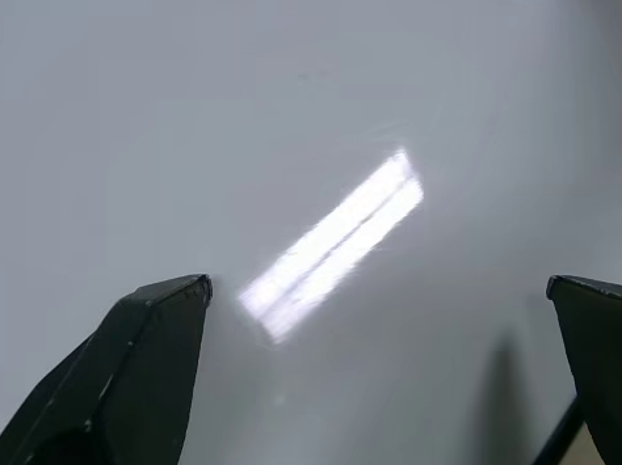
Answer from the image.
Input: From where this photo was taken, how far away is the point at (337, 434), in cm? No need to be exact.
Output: Depth: 10 centimetres.
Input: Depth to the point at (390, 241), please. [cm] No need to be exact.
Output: Approximately 12 centimetres.
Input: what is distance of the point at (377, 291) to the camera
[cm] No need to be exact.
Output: About 11 centimetres.
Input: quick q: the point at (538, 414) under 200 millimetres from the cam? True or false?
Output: True
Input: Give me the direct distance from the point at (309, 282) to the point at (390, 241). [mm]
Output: That's roughly 21 millimetres.
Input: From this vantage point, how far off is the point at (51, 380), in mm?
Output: Its depth is about 66 millimetres.
